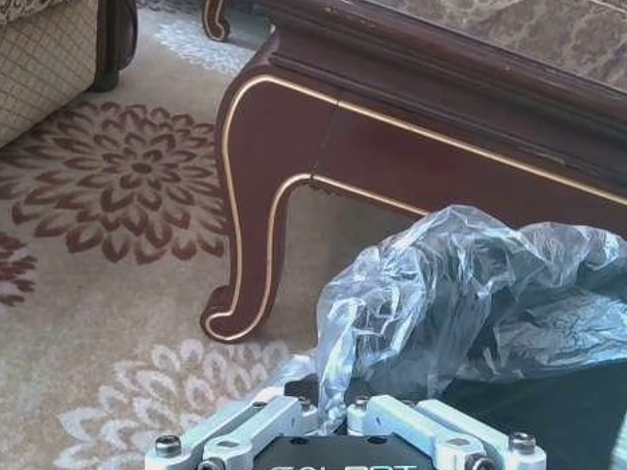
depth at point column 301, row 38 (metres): 0.52
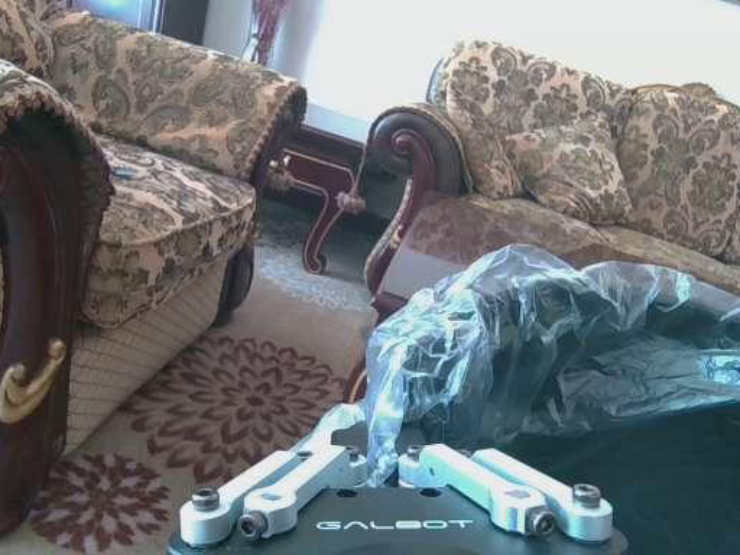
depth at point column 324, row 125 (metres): 2.02
